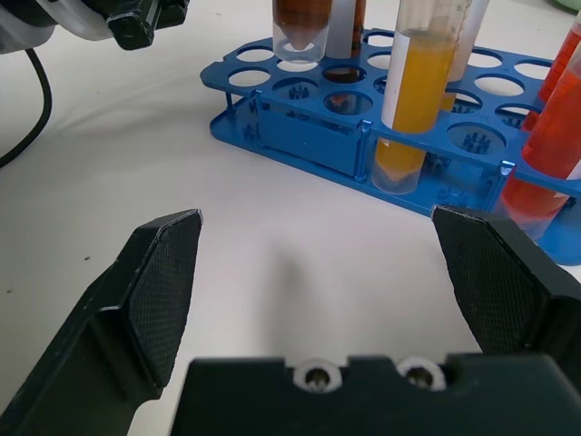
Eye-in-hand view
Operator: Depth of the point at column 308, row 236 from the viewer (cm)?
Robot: 19.0 centimetres
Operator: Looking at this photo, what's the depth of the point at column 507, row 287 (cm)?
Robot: 6.9 centimetres
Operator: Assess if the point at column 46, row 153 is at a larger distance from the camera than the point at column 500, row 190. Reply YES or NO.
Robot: YES
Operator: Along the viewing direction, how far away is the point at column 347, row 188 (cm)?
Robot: 21.6 centimetres
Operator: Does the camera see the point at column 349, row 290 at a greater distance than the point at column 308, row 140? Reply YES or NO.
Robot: NO
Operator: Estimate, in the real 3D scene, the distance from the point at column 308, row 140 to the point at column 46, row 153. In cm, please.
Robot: 18.5 centimetres
